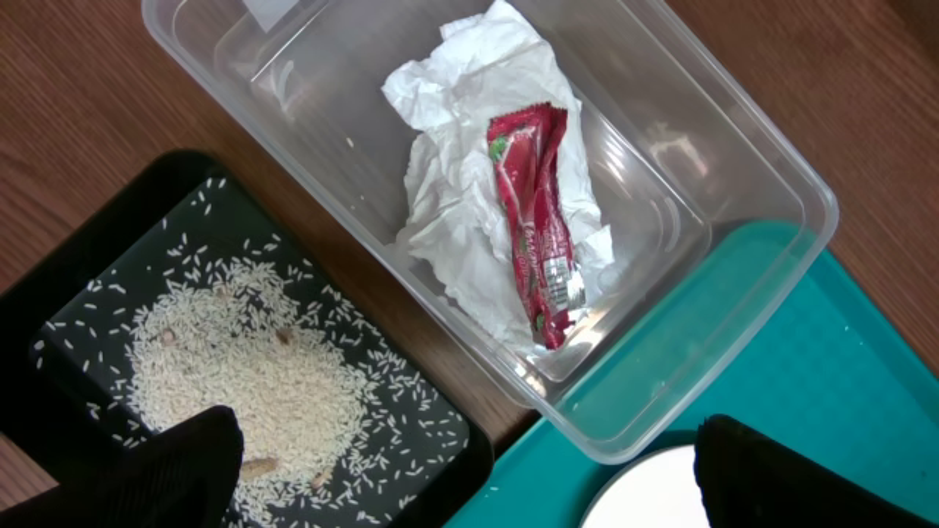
the black tray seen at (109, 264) left/right from fingers: Left: 229 millimetres.
jaw alignment to the red sauce packet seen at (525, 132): Right: 31 millimetres / up: 20 millimetres.
gap fingertips the white napkin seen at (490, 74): 246 millimetres.
gripper advance needed to reach the red sauce packet: 209 millimetres.
